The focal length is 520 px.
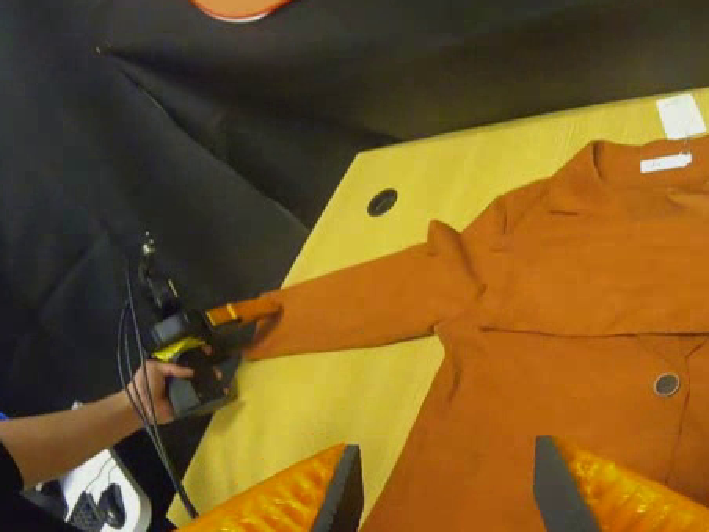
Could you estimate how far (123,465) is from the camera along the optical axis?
69.0cm

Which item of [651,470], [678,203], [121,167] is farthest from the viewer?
[121,167]

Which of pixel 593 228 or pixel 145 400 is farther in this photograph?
pixel 145 400

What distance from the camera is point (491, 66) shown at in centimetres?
57.7

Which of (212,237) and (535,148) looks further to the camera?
(212,237)

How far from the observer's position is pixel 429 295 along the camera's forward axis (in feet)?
1.869

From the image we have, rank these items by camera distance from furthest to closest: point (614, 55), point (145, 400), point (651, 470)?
point (145, 400) > point (614, 55) > point (651, 470)

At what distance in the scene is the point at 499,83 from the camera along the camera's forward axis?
0.600m

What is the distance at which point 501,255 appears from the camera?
1.734 ft

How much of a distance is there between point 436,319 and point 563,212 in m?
0.191

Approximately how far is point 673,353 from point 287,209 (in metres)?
0.726

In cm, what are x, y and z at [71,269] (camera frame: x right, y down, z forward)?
(-68.8, 2.0, 108.3)

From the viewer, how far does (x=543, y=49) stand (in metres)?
0.522

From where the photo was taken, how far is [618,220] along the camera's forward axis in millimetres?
447

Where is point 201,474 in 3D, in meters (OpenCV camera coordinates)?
(-0.232, 0.339, 0.652)

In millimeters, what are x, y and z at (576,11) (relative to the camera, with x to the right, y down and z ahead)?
(235, -319, 452)

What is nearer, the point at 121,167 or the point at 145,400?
the point at 145,400

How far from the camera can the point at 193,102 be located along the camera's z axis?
2.443 ft

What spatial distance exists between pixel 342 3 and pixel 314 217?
47.5 centimetres

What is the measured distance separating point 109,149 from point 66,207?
8.71 inches

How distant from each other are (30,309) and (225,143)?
0.683 m

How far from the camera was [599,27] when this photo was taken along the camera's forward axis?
1.508 feet

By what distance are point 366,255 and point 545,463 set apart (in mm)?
572
